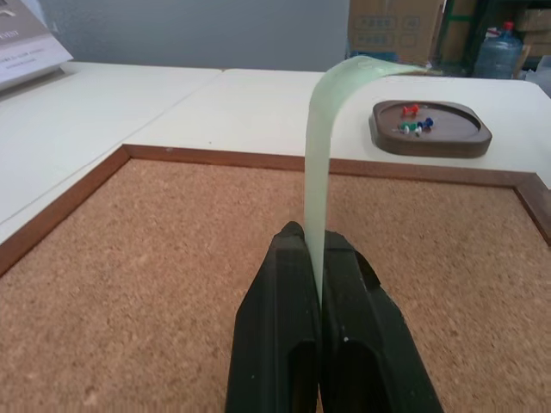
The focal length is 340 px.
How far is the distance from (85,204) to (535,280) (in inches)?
9.76

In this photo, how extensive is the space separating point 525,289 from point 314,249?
128 millimetres

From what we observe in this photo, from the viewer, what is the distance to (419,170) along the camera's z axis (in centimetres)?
22.7

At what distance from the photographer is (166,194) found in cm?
21.7

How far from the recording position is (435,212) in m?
0.19

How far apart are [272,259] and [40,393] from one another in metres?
0.11

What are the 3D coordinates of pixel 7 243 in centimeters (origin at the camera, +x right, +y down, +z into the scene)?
(-14.4, 1.9, 18.0)

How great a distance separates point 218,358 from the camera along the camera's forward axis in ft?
0.42

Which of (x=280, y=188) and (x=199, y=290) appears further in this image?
(x=280, y=188)

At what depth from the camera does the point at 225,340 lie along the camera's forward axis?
133 millimetres

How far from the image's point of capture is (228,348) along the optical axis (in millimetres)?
130

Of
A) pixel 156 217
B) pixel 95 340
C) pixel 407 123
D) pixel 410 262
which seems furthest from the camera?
pixel 407 123

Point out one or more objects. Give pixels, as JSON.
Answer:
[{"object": "green note", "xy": [320, 163]}]

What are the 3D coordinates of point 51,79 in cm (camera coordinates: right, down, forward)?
(-34.0, -19.7, 50.8)

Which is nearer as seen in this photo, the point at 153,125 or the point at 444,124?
the point at 444,124

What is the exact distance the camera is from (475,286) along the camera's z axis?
5.90 inches

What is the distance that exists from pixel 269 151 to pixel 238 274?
14.6cm

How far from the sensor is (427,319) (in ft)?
0.45
